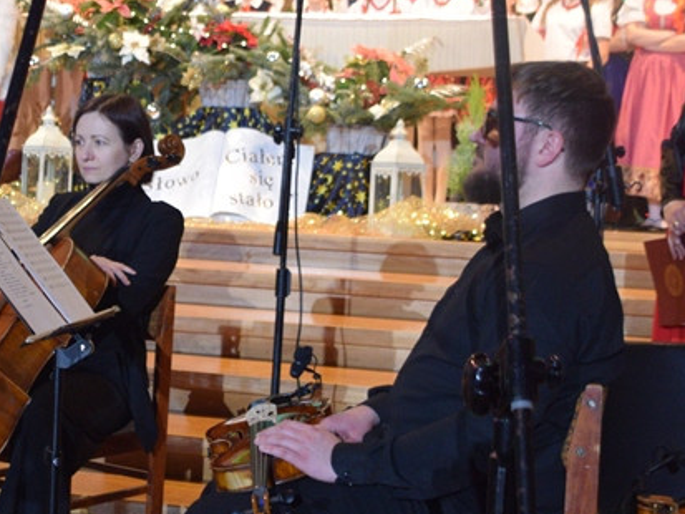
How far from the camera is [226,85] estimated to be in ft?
26.5

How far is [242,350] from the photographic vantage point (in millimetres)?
6097

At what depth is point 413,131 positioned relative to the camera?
880 centimetres

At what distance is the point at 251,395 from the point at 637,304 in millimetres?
1850

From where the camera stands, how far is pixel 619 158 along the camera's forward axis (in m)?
9.13

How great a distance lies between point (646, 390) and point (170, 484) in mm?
1985

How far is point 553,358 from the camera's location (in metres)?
2.11

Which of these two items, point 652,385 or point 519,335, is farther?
point 652,385

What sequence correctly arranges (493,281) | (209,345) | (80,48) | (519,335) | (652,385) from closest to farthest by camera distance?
(519,335), (493,281), (652,385), (209,345), (80,48)

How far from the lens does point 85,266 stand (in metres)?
3.65

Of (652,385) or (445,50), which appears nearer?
(652,385)

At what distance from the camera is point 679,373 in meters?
3.73

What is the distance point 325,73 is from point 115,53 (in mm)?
1207

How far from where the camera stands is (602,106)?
2671mm

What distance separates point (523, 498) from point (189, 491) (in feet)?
10.5

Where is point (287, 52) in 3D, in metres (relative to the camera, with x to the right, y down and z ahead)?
(-0.30, -1.15, 8.13)

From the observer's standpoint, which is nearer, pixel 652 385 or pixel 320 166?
pixel 652 385

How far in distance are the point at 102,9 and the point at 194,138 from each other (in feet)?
2.94

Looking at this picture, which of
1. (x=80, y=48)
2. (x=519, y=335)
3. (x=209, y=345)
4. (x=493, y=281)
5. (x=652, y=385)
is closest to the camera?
(x=519, y=335)

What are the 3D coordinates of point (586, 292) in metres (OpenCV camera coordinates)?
(0.42, 0.06, 2.62)

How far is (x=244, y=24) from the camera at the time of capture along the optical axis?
27.9ft

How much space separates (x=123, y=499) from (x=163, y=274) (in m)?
0.84

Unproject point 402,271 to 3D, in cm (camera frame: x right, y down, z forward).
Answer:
(27, 6, 697)
